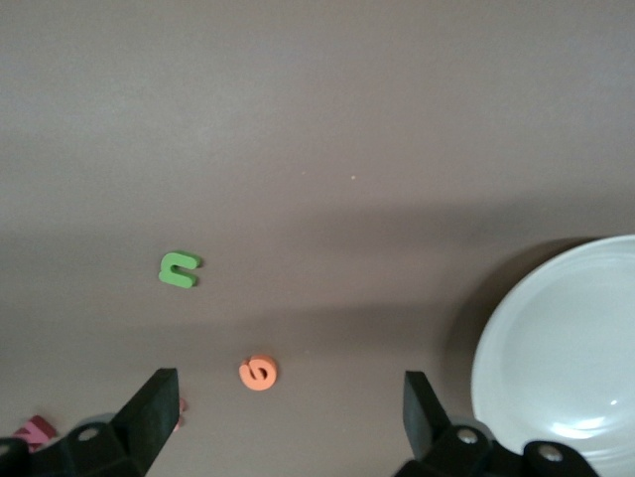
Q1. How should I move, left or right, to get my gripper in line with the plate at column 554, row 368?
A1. right

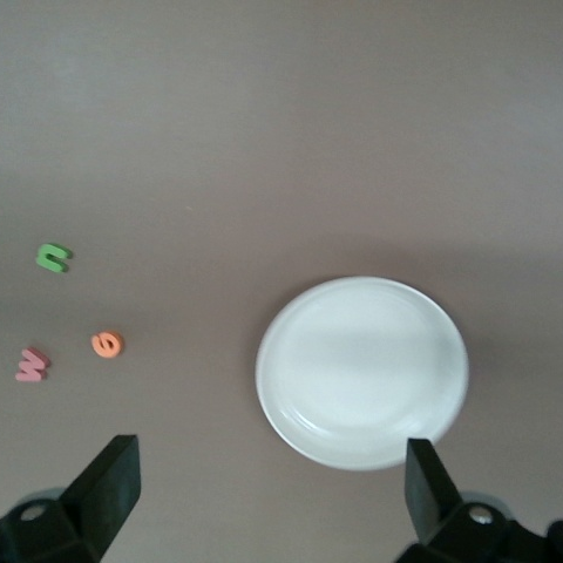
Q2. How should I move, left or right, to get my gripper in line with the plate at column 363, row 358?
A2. right

